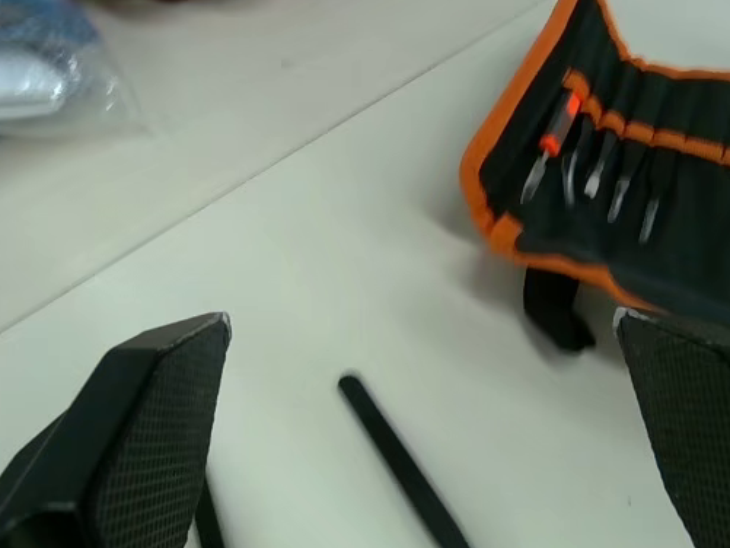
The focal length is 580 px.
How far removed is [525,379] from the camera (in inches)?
7.99

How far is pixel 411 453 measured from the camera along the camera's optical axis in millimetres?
191

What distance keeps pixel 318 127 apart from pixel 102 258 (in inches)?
4.87

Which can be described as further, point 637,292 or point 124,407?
point 637,292

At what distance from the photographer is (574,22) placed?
278mm

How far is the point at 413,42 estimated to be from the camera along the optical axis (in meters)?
0.343

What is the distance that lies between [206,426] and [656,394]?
0.235 ft

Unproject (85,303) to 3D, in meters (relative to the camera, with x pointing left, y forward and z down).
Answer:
(0.116, 0.239, 0.012)

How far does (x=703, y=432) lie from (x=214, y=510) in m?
0.152

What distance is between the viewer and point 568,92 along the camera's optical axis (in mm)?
266

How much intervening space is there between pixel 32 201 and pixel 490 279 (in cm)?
21.9

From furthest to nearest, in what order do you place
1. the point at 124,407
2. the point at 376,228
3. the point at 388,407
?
the point at 376,228 → the point at 388,407 → the point at 124,407

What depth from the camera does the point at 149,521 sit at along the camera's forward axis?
0.068 metres

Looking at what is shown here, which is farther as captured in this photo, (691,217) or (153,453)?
(691,217)

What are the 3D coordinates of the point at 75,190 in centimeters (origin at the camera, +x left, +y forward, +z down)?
(14.2, 28.2, -4.1)

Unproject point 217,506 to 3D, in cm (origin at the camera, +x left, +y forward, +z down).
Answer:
(4.7, 18.4, 7.4)

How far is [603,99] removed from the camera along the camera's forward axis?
0.944 feet

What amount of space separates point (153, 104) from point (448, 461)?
0.250 meters

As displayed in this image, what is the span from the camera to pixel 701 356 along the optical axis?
7.6cm

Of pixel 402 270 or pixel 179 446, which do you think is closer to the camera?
pixel 179 446

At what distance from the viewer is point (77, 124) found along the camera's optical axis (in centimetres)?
28.8

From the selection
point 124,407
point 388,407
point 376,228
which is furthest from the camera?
point 376,228

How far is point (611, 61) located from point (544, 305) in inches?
6.30
